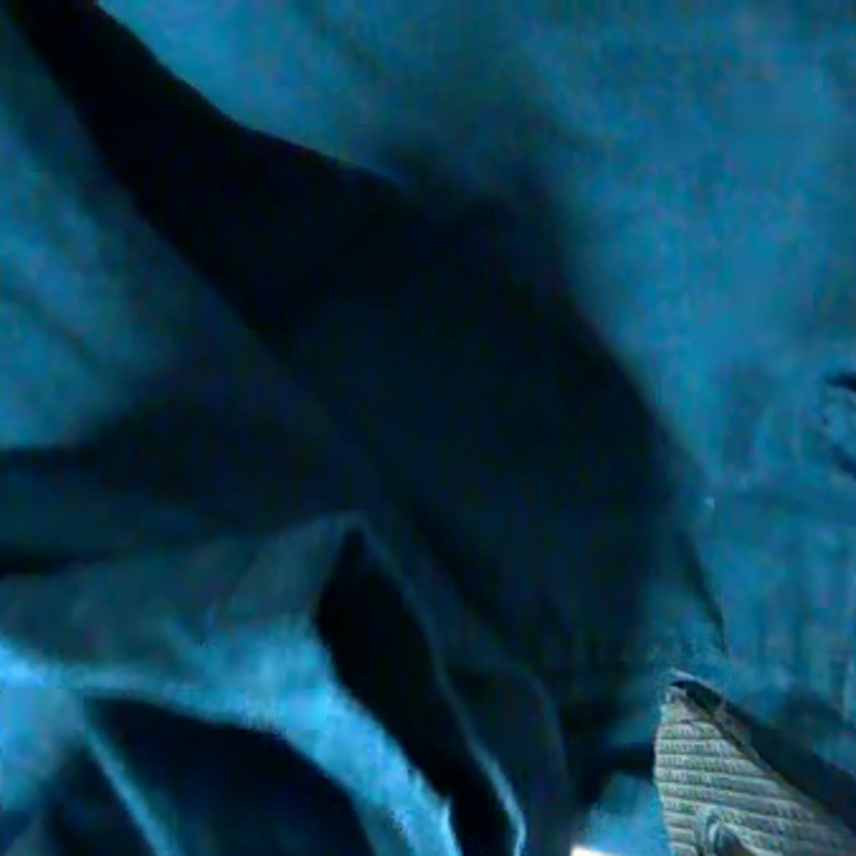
Question: I'd like the distance from the camera to the navy cloth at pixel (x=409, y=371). [millimeters]
Answer: 172 mm.

Question: Should you shift left or right to be lined up with the navy cloth?
Answer: Right.

Question: Quick one: in the hand's frame, is the navy cloth up or down from the tool line, and how far? [millimeters]
Answer: 15 mm up.

